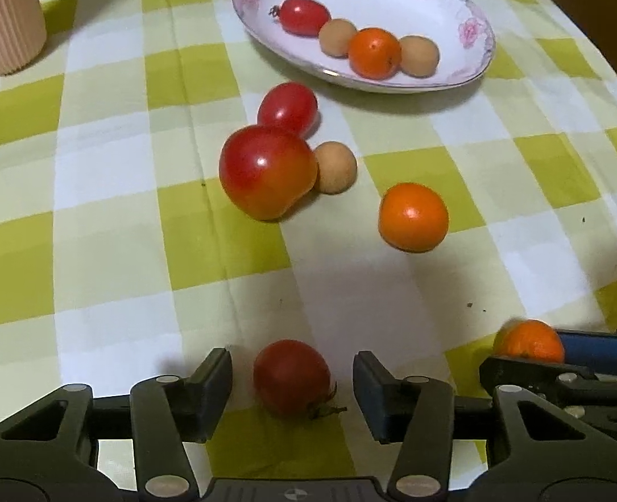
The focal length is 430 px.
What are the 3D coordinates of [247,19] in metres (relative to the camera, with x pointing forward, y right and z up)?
(0.232, -0.036, 0.142)

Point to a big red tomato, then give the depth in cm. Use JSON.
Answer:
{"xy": [266, 171], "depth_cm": 17.4}

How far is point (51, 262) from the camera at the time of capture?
0.174 m

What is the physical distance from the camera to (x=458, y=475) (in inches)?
6.15

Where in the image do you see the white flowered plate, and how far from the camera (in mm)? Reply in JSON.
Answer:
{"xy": [443, 0], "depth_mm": 284}

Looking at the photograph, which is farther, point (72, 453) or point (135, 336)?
point (135, 336)

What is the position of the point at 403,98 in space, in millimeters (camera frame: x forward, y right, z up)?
(257, 61, 98)

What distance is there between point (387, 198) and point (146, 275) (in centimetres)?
11.5

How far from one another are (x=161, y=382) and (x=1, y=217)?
15.3cm

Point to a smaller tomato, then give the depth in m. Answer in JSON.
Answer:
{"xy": [288, 107], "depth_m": 0.209}

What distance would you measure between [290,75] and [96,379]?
0.670ft

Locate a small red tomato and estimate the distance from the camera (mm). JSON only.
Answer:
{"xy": [291, 377], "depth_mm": 144}

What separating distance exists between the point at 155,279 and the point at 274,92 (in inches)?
4.42

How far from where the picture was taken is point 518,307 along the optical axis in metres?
0.201

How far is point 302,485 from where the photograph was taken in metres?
0.061

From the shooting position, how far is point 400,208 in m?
0.189

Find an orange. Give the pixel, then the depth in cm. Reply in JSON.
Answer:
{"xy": [413, 215], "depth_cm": 18.7}

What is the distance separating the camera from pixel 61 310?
0.165 metres

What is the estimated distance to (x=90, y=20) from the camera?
0.259m

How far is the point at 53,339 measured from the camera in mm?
158

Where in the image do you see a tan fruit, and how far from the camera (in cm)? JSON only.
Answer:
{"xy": [334, 166], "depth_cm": 20.2}

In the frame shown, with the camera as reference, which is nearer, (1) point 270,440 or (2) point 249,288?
(1) point 270,440

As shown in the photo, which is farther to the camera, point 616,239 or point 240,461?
point 616,239
